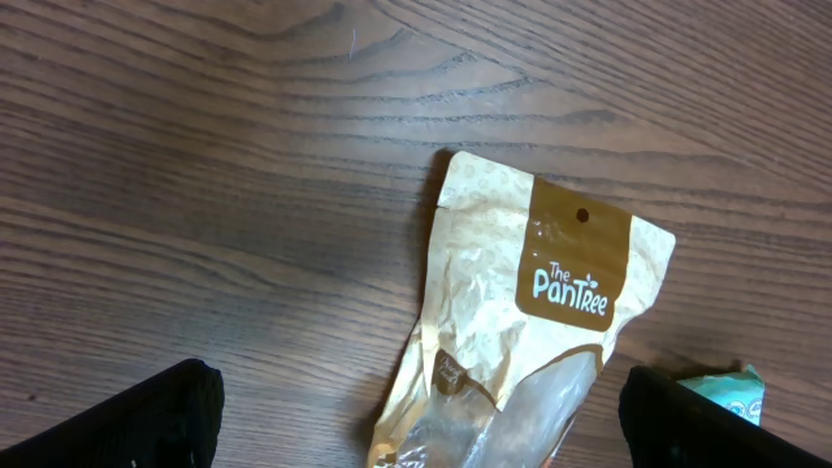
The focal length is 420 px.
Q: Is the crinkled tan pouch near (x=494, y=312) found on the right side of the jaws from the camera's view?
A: yes
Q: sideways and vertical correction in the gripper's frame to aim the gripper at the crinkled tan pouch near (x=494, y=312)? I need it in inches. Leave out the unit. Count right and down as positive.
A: 1.4, 1.8
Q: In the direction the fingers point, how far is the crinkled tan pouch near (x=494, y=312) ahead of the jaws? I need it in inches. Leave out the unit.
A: 3.5
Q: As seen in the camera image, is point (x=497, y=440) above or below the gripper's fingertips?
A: below
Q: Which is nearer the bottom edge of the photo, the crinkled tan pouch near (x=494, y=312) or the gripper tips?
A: the gripper tips
